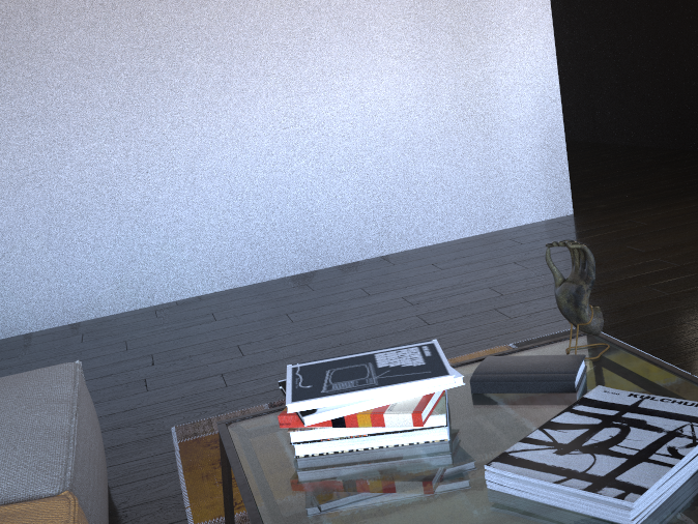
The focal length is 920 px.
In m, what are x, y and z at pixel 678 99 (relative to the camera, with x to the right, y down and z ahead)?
(2.27, -1.11, 6.37)

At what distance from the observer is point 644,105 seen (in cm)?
679

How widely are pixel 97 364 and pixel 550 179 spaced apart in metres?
2.55

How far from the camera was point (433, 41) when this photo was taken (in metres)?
4.59

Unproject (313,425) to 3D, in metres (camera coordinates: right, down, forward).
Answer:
(-0.06, 0.26, 1.44)

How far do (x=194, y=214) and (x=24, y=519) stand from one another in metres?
3.03

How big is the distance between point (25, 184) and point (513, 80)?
8.05 ft

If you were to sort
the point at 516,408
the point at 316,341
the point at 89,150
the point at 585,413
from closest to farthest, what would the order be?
the point at 585,413 < the point at 516,408 < the point at 316,341 < the point at 89,150

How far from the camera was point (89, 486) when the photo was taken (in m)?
1.84

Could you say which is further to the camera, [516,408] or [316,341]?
[316,341]

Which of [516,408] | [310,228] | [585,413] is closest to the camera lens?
[585,413]

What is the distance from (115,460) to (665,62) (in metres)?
5.15

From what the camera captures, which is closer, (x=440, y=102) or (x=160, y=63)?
(x=160, y=63)

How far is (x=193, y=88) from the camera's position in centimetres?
433

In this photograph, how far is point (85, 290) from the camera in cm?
436

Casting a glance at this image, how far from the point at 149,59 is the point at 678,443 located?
3528 mm

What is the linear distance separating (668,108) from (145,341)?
4331 mm

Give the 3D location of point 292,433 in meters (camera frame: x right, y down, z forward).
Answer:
(-0.09, 0.27, 1.45)

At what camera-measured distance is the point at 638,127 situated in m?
6.93

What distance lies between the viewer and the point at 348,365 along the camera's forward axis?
1552 millimetres

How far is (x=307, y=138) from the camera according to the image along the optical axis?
14.8ft

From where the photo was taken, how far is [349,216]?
4.63 m

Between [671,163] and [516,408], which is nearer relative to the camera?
[516,408]
